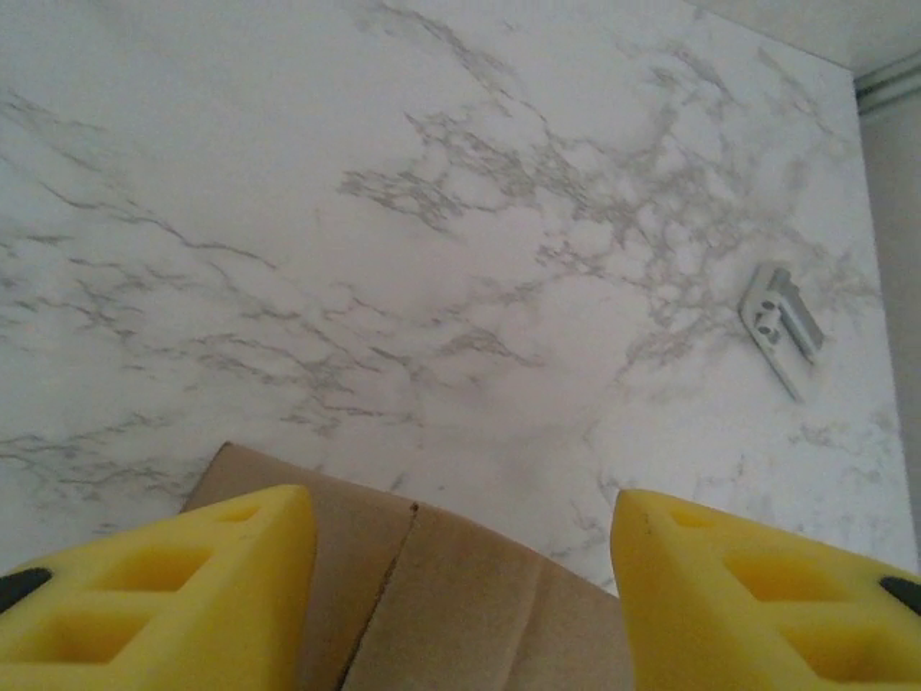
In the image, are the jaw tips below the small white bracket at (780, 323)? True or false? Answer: True
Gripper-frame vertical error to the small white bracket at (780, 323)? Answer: Down: 12.2cm
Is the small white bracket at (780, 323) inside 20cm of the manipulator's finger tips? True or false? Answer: False
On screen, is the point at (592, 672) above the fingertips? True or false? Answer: False
